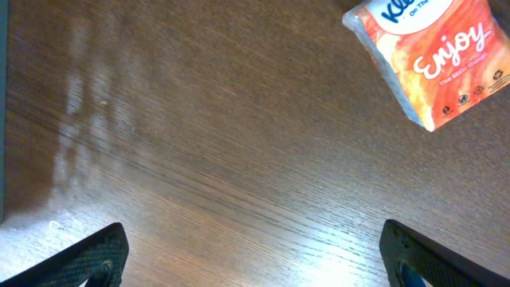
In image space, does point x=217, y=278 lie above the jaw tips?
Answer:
No.
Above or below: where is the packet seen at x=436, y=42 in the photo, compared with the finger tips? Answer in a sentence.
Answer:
In the photo, the packet seen at x=436, y=42 is above the finger tips.
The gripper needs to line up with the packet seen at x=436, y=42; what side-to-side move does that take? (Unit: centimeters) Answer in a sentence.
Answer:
The off-center distance of the packet seen at x=436, y=42 from the gripper centerline is 8.2 cm right.
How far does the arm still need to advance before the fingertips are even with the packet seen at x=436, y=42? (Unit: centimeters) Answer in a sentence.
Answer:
The packet seen at x=436, y=42 lies ahead of the gripper tips, along the gripper axis, by 5.4 cm.
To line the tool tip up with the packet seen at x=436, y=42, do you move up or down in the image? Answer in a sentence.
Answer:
For the jaws to point directly at the packet seen at x=436, y=42, the camera frame direction is up.
